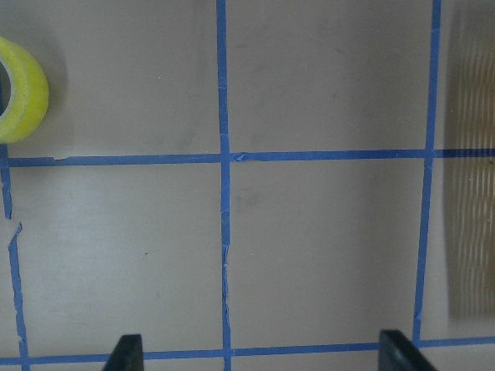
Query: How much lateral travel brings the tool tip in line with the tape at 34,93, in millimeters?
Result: 205 millimeters to the left.
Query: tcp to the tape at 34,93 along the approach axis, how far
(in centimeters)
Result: 23.8 centimeters.
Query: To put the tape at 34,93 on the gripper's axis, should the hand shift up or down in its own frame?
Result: Up.
